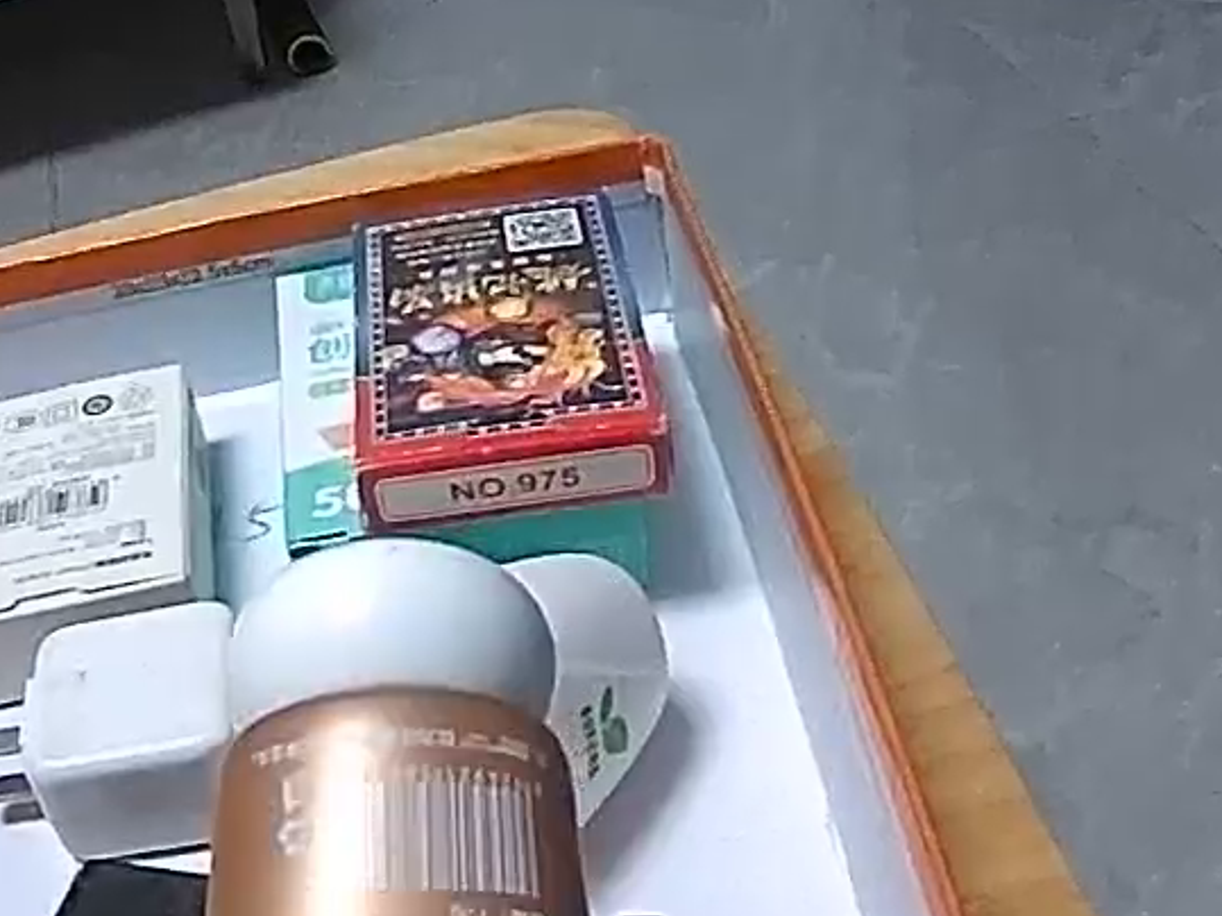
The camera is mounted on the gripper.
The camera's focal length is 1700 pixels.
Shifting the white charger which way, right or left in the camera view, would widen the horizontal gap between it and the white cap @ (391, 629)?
Left.
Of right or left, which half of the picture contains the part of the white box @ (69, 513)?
Left.
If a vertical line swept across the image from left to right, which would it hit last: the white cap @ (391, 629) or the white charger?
The white cap.
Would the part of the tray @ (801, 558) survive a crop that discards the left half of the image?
Yes.
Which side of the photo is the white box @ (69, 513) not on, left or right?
Right.
